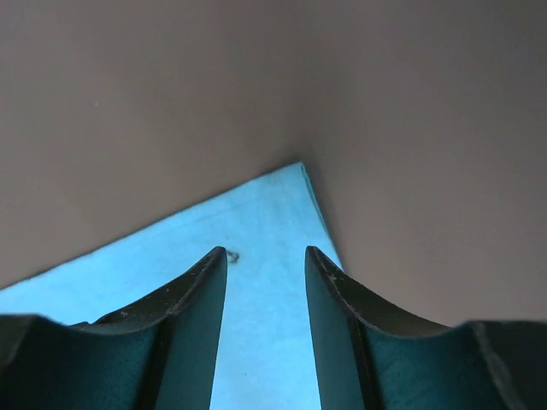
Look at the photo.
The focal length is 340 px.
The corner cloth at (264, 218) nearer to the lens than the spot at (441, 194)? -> no
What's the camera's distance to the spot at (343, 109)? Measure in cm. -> The depth is 17.3 centimetres.
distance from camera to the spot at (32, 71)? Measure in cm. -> 20.4 centimetres.
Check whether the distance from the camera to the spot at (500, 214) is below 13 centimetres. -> no
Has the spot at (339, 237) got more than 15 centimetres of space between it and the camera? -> yes
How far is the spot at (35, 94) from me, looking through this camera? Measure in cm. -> Maybe 21.0 centimetres.
